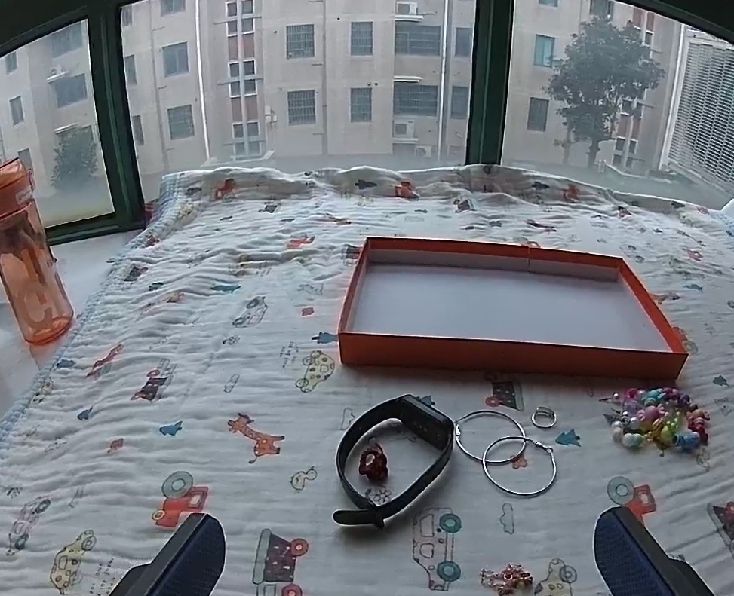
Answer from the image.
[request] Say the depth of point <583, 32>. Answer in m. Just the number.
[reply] 0.615
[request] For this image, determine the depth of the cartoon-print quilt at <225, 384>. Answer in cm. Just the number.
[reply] 35.7
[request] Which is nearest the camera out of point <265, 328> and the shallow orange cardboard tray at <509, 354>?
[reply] shallow orange cardboard tray at <509, 354>
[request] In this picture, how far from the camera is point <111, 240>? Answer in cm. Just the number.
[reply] 71.5
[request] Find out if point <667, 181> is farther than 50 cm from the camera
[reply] yep
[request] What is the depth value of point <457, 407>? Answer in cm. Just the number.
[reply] 32.7
